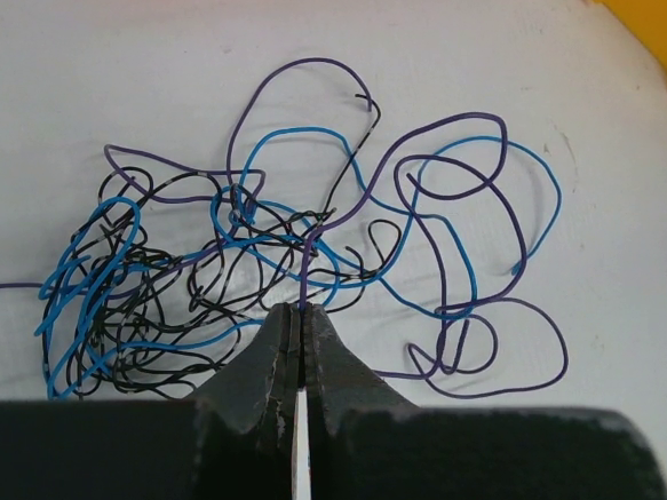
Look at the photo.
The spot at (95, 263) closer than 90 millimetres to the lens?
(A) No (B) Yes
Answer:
A
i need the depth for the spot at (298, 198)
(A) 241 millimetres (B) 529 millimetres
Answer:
A
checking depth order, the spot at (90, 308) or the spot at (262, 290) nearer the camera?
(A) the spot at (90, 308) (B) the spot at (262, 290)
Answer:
A
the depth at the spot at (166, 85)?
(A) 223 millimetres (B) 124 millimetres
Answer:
A
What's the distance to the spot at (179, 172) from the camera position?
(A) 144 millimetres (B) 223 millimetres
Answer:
B
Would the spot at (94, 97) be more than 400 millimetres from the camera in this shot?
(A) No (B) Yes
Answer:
A
